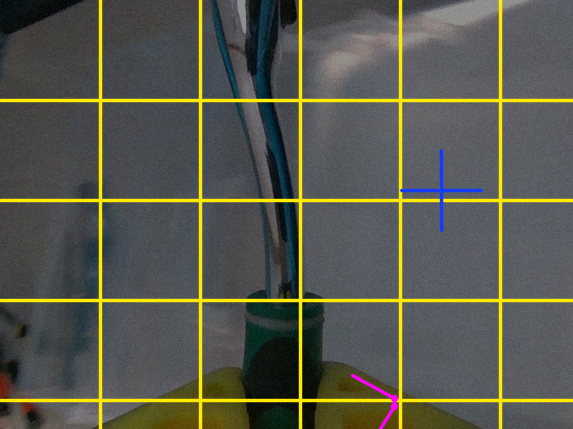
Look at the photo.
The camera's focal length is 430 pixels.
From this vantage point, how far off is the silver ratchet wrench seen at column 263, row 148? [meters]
0.076
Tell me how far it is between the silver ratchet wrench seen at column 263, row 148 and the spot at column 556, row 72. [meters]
0.268
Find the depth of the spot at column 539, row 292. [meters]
0.246
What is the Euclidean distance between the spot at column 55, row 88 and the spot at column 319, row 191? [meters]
0.453
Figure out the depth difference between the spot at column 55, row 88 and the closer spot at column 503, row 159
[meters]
0.315
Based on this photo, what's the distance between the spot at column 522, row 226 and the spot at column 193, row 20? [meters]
0.382
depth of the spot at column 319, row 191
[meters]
0.335
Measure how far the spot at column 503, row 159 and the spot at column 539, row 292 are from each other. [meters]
0.084
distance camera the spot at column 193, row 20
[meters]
0.465
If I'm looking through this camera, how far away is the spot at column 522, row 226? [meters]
0.259
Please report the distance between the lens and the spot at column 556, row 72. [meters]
0.270
